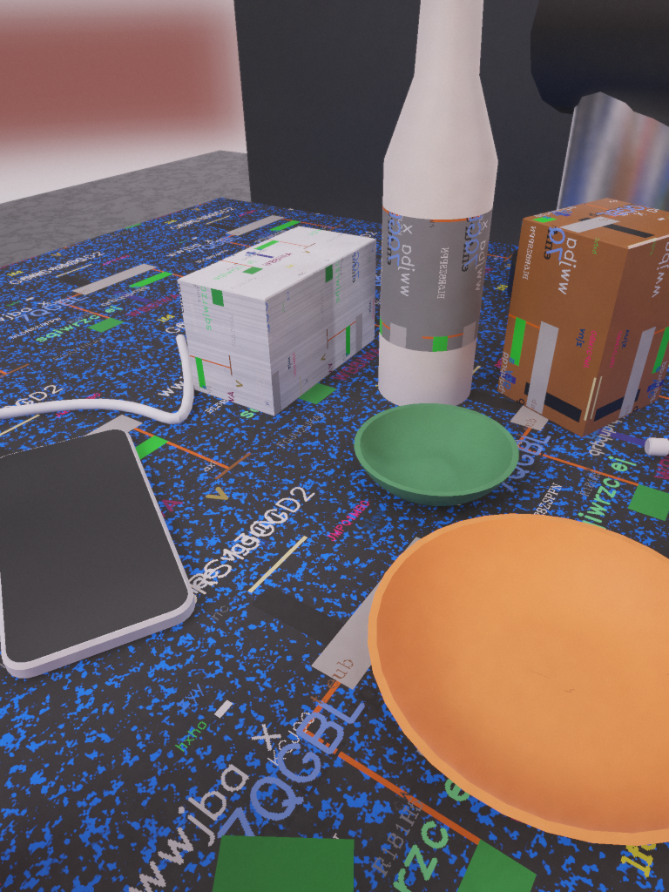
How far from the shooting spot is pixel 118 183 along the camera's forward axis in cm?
481.8

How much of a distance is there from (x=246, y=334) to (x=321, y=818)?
25.2cm

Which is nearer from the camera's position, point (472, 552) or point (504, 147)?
point (472, 552)

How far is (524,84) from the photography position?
64.7 centimetres

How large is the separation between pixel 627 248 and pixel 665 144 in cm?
18.7

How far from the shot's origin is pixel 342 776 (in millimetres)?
208

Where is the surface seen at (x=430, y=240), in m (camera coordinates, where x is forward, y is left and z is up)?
(0.335, -0.051, 0.108)

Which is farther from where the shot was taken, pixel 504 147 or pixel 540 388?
pixel 504 147

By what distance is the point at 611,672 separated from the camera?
234mm

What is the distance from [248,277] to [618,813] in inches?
12.24

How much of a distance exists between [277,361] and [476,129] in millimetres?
161

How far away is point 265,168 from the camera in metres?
0.873

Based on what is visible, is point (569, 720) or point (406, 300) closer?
point (569, 720)

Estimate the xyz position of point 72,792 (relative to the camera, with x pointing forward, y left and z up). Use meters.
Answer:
(0.205, 0.084, -0.111)

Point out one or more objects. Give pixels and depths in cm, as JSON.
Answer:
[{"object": "box", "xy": [279, 315], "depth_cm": 36.3}, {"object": "phone", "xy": [83, 554], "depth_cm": 28.3}]

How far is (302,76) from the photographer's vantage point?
2.551 feet

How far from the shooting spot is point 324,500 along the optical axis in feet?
1.062

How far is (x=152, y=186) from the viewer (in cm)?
470.5
